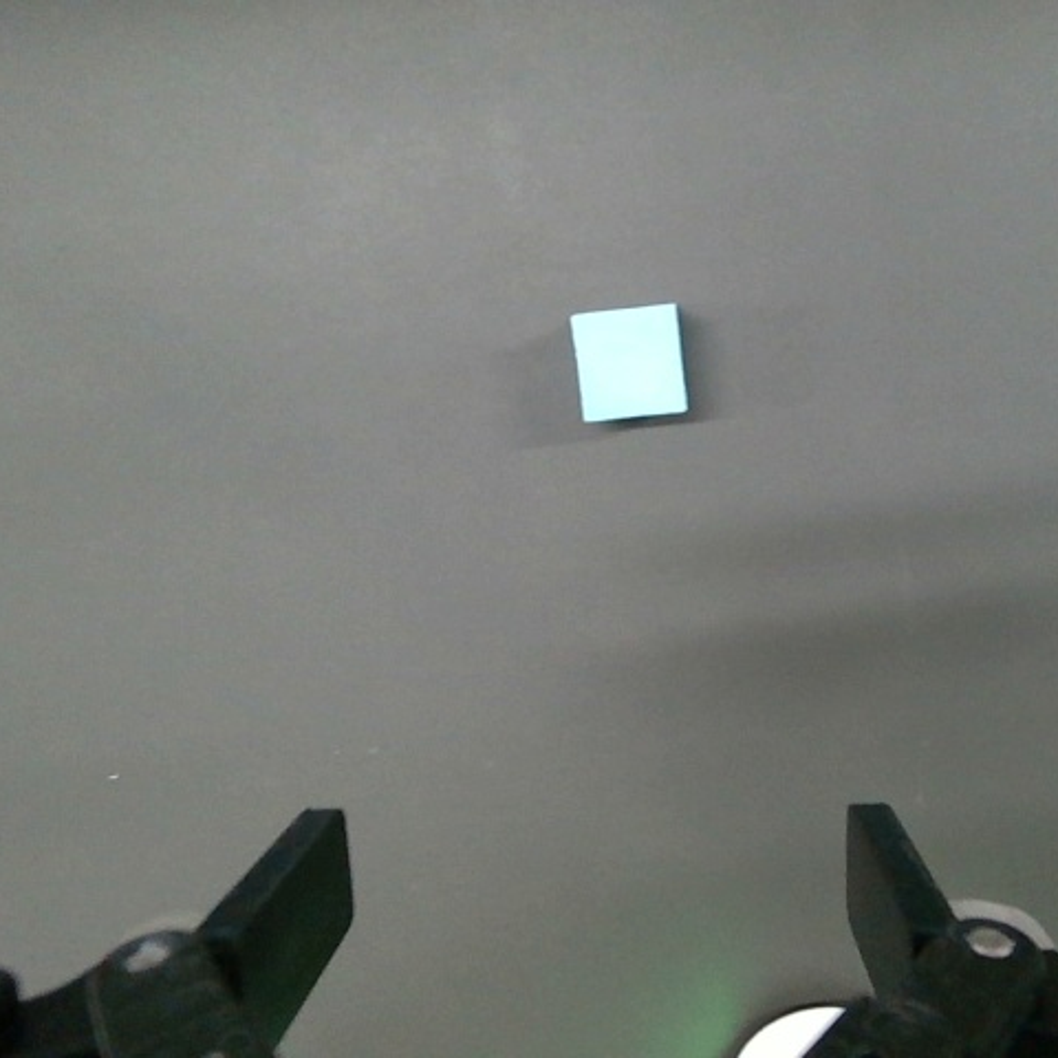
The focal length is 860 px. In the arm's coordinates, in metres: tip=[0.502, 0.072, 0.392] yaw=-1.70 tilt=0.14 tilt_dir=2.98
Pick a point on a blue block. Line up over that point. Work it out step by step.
Blue block: pixel (627, 347)
Going straight down, the gripper lands at: (640, 497)
Offset right in the picture ≈ -0.003 m
Offset up in the picture ≈ 0.095 m
Picture right, in the arm's axes = (cos(yaw), sin(yaw)) = (cos(-1.70), sin(-1.70)) = (-0.129, -0.992)
Picture up, in the arm's axes = (-sin(yaw), cos(yaw)) = (0.992, -0.129)
Move = offset right × picture right + offset up × picture up = -0.003 × (-0.129, -0.992) + 0.095 × (0.992, -0.129) = (0.095, -0.009) m
Goal = tip + move = (0.502, 0.072) + (0.095, -0.009) = (0.597, 0.063) m
Length of the move = √(0.095² + (-0.009)²) = 0.095 m
Lined up already (within 0.02 m)? 0.095 ≥ 0.02, so no
